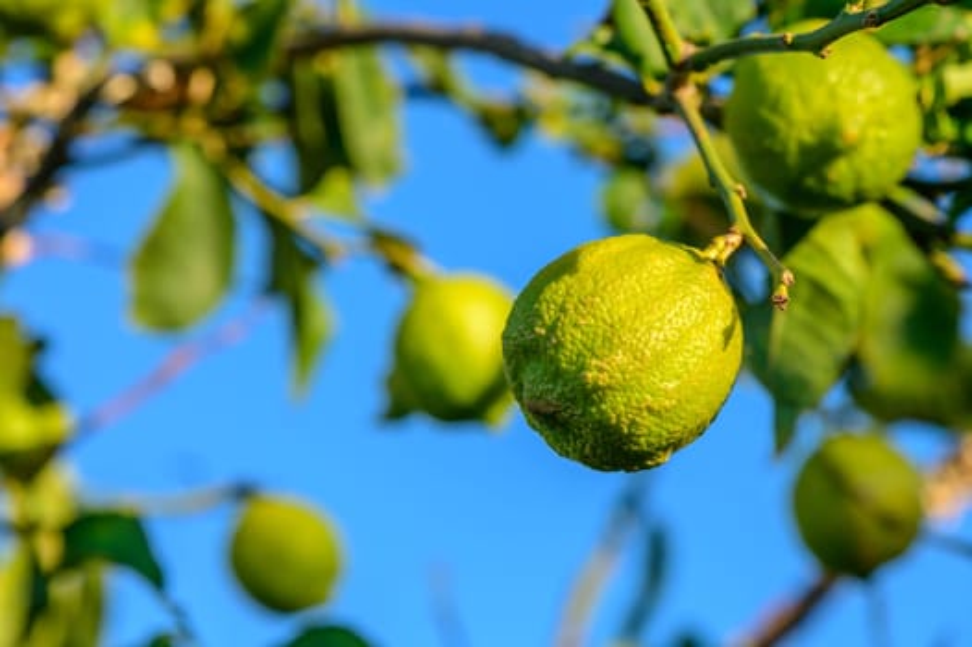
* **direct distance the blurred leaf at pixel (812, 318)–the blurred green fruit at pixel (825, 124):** 4.0 in
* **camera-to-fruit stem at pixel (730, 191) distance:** 23.3 in
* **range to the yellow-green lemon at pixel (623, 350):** 22.7 in
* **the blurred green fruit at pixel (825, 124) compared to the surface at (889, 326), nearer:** the blurred green fruit at pixel (825, 124)
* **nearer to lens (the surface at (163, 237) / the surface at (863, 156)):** the surface at (863, 156)
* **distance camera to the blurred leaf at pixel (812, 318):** 29.6 in
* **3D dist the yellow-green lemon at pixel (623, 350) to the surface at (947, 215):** 8.0 in
